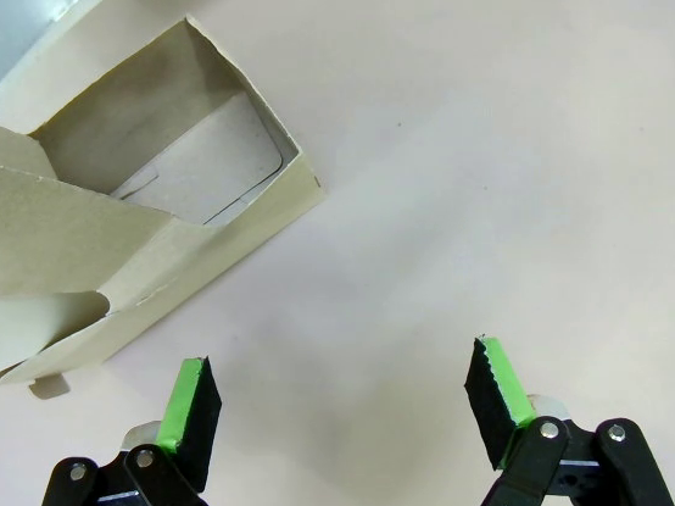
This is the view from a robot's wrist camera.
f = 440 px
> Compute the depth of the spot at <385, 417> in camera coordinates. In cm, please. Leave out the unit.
23
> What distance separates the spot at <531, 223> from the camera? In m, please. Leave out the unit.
0.23
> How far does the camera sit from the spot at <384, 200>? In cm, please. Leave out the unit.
24
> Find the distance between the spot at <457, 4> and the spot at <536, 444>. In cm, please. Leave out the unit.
26
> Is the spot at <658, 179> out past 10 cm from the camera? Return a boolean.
true
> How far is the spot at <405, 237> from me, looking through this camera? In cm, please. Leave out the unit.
24
